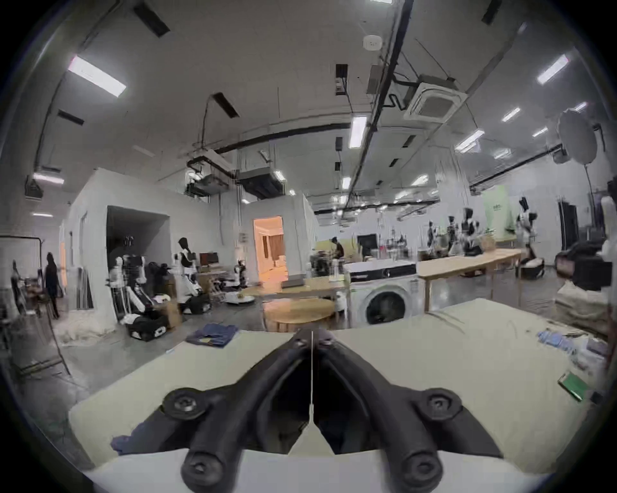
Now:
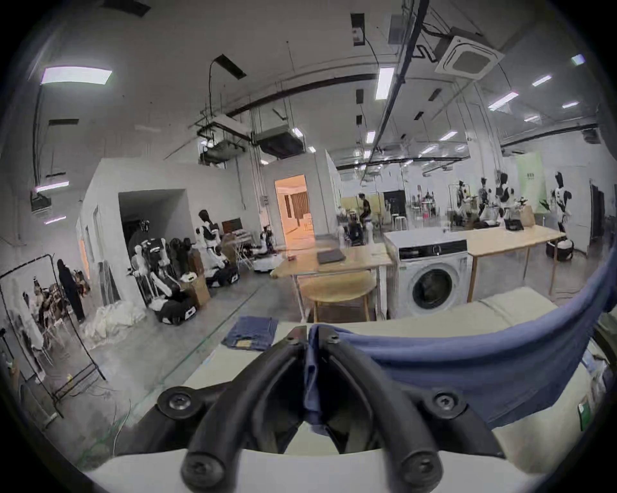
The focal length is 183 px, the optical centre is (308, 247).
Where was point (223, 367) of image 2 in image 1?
[171, 360]
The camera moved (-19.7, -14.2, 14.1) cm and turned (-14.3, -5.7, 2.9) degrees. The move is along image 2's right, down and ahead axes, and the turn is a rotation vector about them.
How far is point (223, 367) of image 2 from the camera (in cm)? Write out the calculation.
Match in image 1: (171, 360)
Lens distortion: too large to triangulate
Estimated depth: about 69.1 cm
